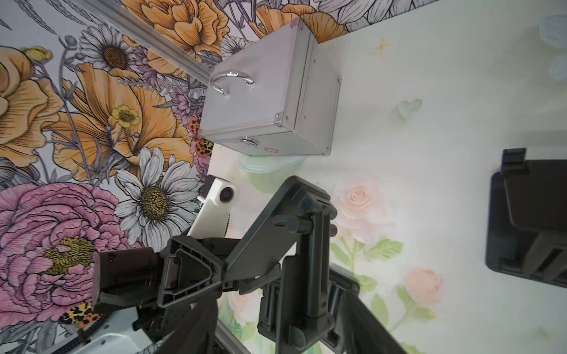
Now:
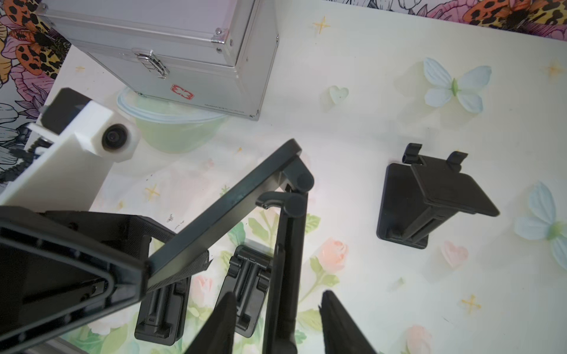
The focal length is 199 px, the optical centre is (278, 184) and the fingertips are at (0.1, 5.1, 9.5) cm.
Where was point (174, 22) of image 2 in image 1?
[255, 118]
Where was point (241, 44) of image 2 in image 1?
[296, 112]
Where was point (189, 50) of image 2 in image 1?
[265, 130]
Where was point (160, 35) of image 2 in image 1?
[249, 128]
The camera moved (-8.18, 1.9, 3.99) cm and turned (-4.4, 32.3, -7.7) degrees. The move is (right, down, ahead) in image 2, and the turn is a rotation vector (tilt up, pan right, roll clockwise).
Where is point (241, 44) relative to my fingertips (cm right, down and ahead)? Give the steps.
Match in image 1: (296, 112)
Lens distortion: small
Without the rotation = (296, 112) rotated by (4.4, -32.3, 7.7) degrees = (188, 80)
Parallax in x = 188 - 241 = -53 px
Pixels from centre = 188 - 278 = -90 px
Depth = (focal length * move right - pixels from centre * move ahead) / parallax = (199 * (-8.18) - (-90) * 3.99) / (-53) = (-1627.82 - (-359.1)) / (-53) = -1268.72 / (-53) = 23.9 cm
Right of the camera ≈ -4.5 cm
Down from the camera ≈ -15.8 cm
Offset = (right, down, depth) - fingertips = (-4.5, -15.8, 23.9) - (0.1, 5.1, 9.5) = (-4.6, -20.9, 14.4) cm
Would closing now pinch that exact spot? no
